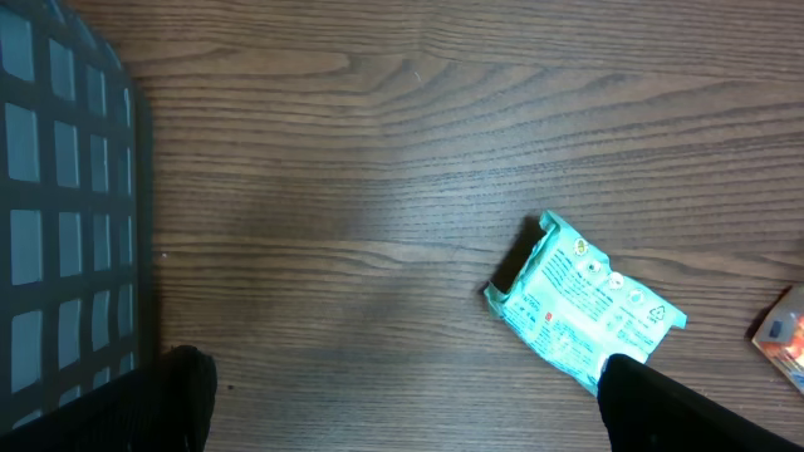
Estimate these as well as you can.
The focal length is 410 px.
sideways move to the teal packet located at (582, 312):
111 millimeters right
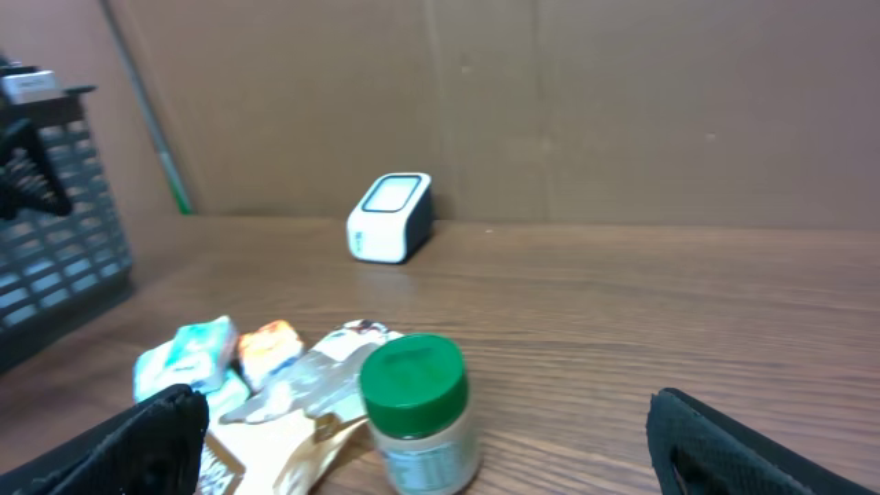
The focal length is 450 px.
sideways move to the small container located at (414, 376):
14 millimeters left
